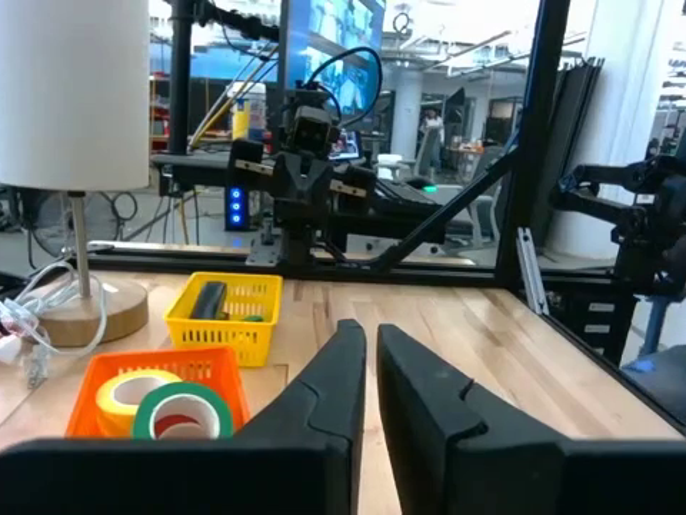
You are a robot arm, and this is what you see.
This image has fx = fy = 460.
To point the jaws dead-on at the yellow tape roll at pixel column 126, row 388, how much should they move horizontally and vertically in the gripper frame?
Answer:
0.148 meters left, then 0.131 meters down.
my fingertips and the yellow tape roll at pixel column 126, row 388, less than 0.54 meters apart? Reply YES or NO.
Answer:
YES.
